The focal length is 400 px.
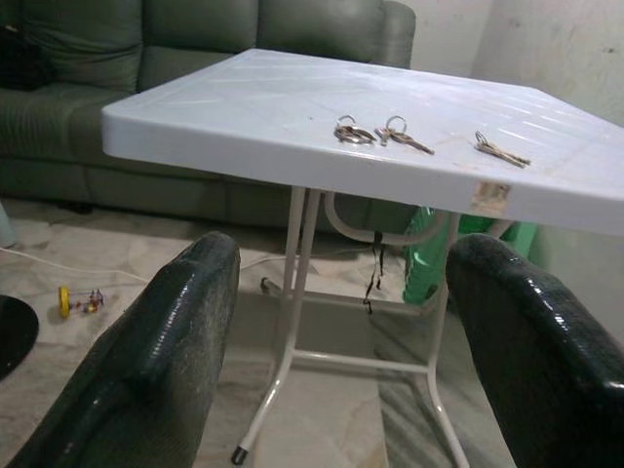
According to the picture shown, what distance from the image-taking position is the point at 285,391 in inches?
36.70

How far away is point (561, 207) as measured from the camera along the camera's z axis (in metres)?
0.360

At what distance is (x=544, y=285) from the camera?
0.070 metres

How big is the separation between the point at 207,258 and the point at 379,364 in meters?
0.869

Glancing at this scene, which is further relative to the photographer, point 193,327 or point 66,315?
point 66,315

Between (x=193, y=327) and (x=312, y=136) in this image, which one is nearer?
(x=193, y=327)

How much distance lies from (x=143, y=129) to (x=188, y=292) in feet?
1.074

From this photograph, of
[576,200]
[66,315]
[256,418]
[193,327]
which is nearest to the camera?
[193,327]

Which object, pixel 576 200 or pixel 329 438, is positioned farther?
pixel 329 438

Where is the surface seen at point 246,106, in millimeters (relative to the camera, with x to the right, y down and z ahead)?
(-70, -133, 435)

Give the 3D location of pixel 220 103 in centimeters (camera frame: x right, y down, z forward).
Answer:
(-9.6, -13.4, 42.8)

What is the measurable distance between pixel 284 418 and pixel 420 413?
1.072 feet

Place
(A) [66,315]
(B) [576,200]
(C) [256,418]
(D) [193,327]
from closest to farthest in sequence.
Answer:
(D) [193,327]
(B) [576,200]
(C) [256,418]
(A) [66,315]

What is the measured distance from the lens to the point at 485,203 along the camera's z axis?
362mm

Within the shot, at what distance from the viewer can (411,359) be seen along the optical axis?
106.2 centimetres

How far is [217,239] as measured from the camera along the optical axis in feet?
0.309

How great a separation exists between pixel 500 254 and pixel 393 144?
1.038 feet

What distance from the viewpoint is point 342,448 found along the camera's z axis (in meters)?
0.835

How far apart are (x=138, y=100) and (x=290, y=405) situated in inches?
29.70

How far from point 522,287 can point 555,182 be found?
1.131 ft

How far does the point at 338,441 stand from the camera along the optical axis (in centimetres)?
84.8

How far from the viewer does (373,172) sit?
0.353 metres

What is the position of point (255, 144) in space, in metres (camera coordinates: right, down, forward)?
(-0.048, -0.074, 0.354)
